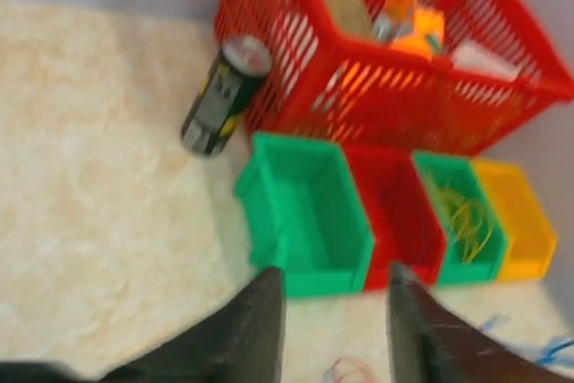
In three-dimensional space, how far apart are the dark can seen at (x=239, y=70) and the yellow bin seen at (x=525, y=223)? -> I'd say 0.531 m.
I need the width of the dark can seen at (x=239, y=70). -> I'd estimate 0.050 m.
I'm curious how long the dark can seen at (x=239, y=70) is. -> About 0.151 m, I think.
